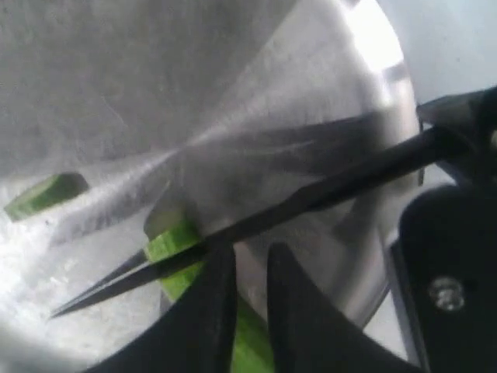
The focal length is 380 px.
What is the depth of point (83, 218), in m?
0.165
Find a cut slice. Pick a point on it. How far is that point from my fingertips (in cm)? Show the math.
Where the fingertips would meet: pixel (252, 271), depth ≈ 12.0 cm
Cut slice: pixel (46, 195), depth ≈ 16.1 cm
Ahead = object depth - fingertip depth = 16.1 - 12.0 = 4.1 cm
Right of the fingertips ≈ -8.5 cm
Down from the fingertips ≈ -2.1 cm
Total distance = √(ahead² + right² + down²) = √(4.1² + (-8.5)² + (-2.1)²) = 9.7 cm
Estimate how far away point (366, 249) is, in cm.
20.8
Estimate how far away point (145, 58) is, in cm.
17.6
